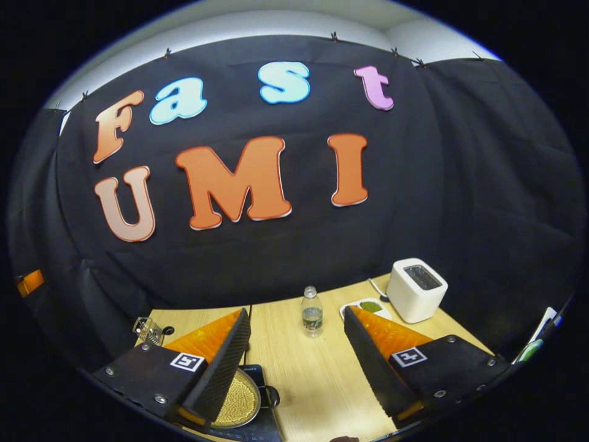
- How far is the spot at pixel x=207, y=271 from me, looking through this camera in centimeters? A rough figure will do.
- 67 centimeters
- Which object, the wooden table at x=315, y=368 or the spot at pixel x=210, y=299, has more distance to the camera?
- the spot at pixel x=210, y=299
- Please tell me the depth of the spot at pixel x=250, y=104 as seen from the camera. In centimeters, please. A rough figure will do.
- 54 centimeters
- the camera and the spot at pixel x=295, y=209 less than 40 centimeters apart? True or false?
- false
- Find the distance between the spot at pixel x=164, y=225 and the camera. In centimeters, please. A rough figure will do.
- 58 centimeters
